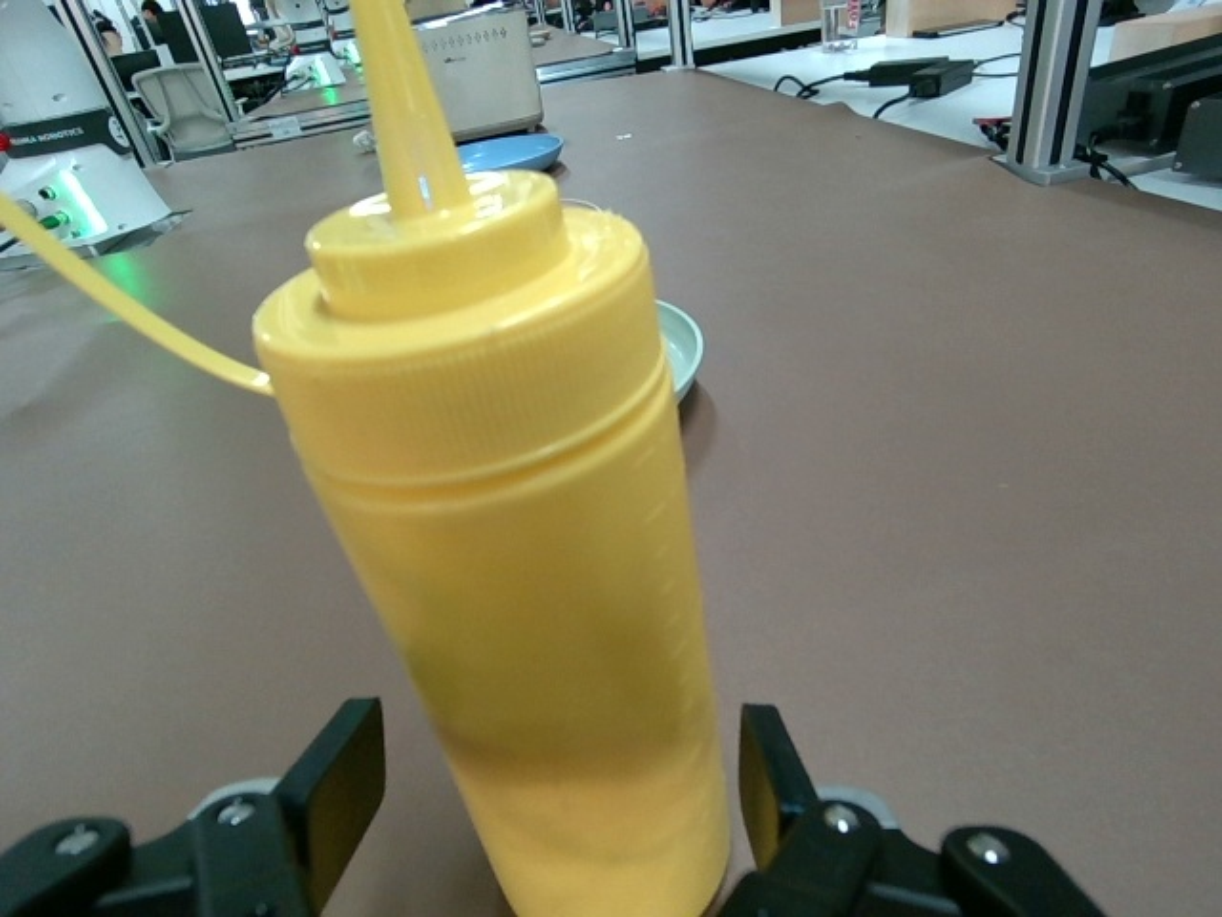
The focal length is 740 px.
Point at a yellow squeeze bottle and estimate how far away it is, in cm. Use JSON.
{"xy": [464, 358], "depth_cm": 9.0}
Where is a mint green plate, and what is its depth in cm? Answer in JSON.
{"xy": [684, 342], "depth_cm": 41.6}
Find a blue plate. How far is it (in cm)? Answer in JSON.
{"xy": [531, 151], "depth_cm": 96.2}
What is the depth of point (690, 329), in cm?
41.3
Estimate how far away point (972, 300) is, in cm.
45.2
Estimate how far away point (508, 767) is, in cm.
13.5
